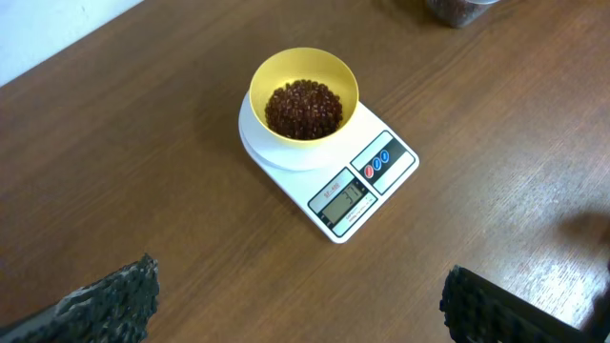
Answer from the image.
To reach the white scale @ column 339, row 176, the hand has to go right.
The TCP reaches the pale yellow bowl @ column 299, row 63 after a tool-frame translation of 7 mm left, 26 mm up and 322 mm forward.
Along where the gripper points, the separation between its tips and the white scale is 263 mm.
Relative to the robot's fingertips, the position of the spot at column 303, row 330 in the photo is lower.
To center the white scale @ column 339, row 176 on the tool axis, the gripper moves 41 mm right and 98 mm down.
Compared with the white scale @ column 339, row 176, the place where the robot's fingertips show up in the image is lower.
